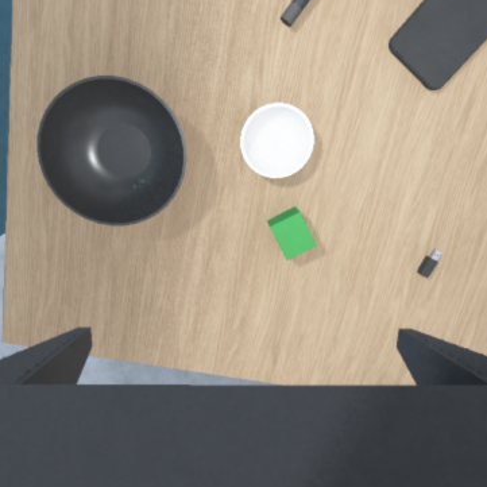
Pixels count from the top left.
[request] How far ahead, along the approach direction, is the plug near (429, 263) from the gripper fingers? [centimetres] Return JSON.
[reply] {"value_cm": 29.0}
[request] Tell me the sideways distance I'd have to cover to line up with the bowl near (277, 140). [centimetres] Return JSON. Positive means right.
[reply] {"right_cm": 5.3}
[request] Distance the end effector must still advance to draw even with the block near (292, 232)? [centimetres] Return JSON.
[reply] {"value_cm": 27.2}
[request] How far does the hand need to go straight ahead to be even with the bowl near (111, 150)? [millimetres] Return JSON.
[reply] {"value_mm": 294}
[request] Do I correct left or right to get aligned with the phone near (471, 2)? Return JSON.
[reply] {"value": "right"}
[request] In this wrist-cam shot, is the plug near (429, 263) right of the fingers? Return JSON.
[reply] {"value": true}
